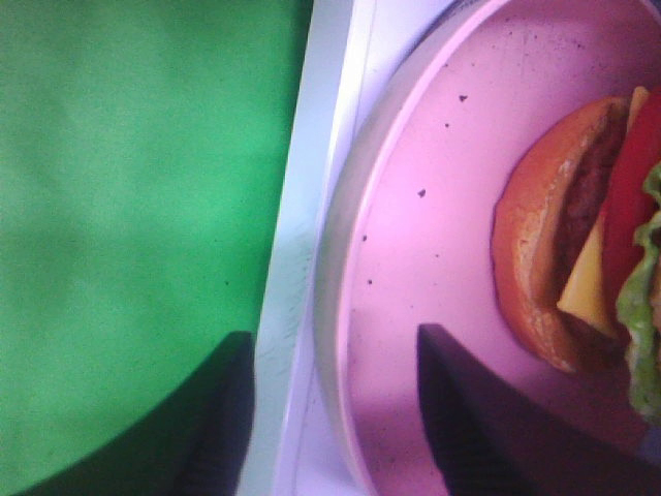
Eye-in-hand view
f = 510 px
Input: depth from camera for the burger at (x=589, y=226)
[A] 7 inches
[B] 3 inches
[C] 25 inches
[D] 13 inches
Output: [A] 7 inches
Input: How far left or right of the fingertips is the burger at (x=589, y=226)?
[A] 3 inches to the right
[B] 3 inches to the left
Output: [A] 3 inches to the right
